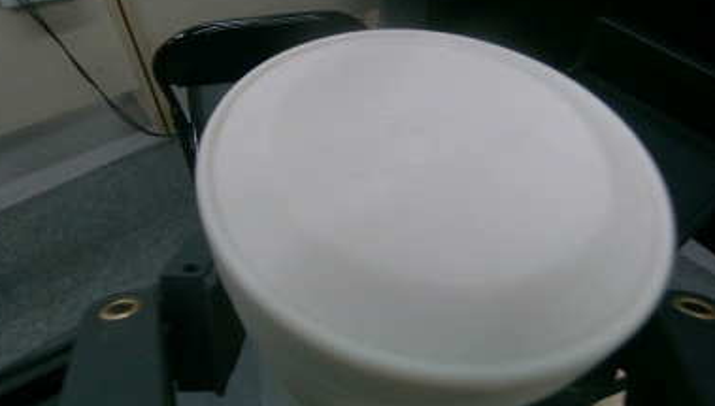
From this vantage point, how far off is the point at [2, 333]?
Roughly 1.04 m.
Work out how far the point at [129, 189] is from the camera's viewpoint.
Estimated at 1.36 m.
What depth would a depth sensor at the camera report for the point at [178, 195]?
Roughly 1.36 m from the viewpoint.
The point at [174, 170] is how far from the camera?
Approximately 1.43 m.
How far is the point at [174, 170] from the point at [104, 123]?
It comes to 0.38 m.
